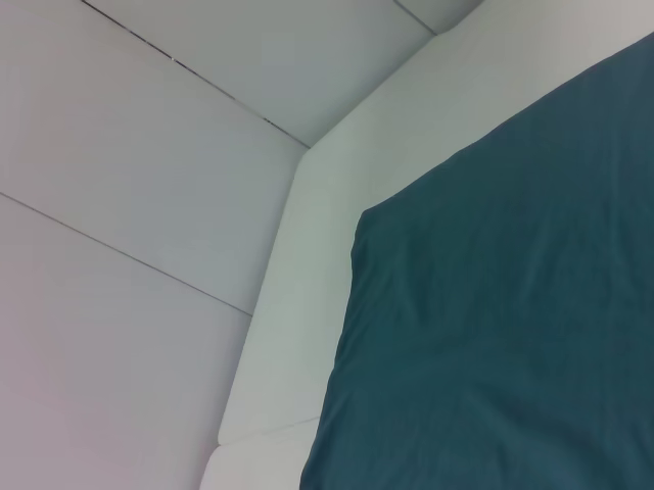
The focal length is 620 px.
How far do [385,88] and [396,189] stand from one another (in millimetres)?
284

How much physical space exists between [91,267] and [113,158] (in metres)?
0.186

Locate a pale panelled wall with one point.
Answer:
(134, 153)

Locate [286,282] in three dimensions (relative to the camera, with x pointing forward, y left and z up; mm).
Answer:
(1001, 76, -57)

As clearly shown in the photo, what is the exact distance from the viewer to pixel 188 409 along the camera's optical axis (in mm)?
951

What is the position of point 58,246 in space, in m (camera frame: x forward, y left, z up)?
(0.921, 0.405, 0.001)

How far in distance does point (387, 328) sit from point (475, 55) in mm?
389

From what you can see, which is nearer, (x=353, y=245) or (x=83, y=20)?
(x=353, y=245)

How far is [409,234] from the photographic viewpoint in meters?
0.734

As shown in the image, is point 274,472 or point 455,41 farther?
point 455,41

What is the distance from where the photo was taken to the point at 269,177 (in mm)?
1174

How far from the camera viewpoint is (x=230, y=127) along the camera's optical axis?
3.739 ft

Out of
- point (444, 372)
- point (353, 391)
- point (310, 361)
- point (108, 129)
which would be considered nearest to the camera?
point (444, 372)

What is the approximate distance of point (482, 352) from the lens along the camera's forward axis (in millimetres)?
533

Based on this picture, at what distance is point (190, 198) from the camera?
1.066m

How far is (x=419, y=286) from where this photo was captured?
0.663 meters

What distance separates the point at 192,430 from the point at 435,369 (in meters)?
0.508

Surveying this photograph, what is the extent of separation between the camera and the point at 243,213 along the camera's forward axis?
1122 millimetres
